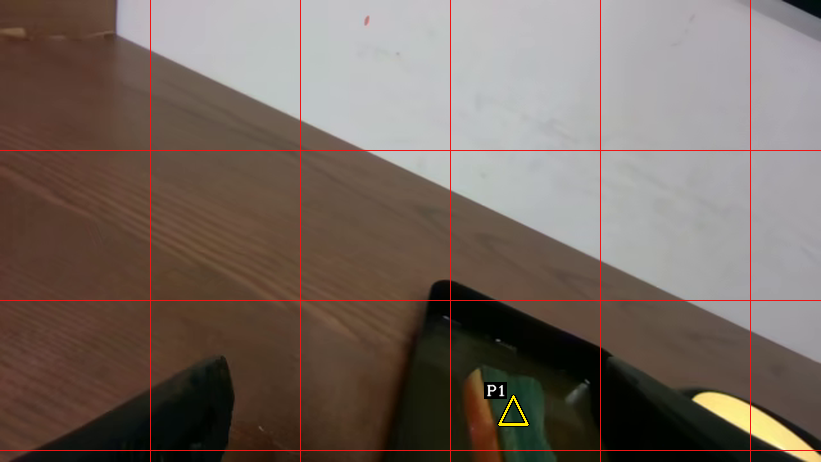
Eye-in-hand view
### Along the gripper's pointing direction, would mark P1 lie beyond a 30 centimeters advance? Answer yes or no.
no

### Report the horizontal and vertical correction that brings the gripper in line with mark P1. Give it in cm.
right: 6.8 centimeters, down: 15.8 centimeters

